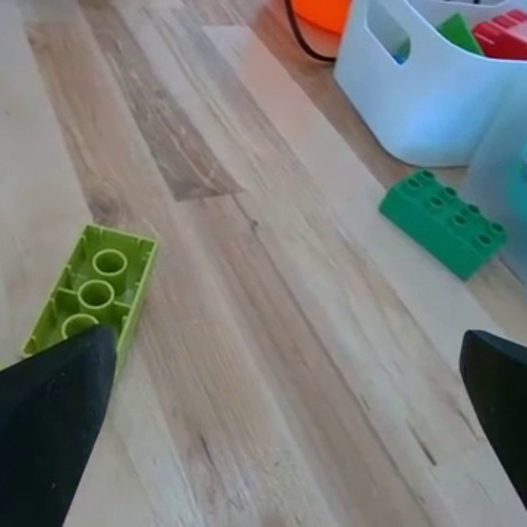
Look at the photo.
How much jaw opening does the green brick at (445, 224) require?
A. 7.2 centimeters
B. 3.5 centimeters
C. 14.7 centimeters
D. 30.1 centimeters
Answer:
B
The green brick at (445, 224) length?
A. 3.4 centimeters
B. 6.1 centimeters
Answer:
B
